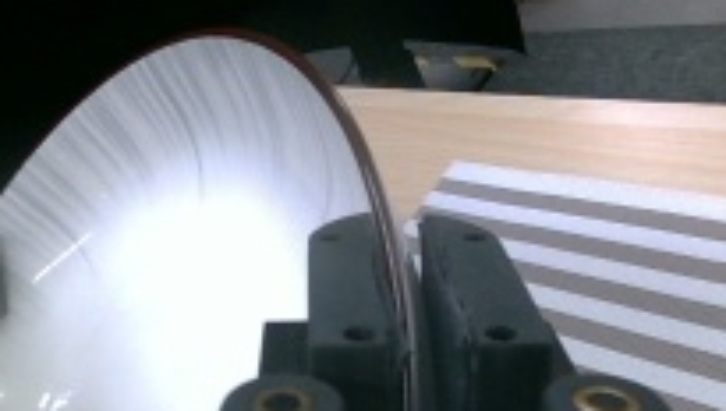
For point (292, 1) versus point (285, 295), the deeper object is point (292, 1).
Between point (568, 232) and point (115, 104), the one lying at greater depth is point (568, 232).
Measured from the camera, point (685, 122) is 39.9 cm away.
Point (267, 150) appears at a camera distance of 16.4 cm.
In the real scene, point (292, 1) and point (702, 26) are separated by 82.7 cm, point to point.
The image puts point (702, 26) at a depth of 154.8 cm.
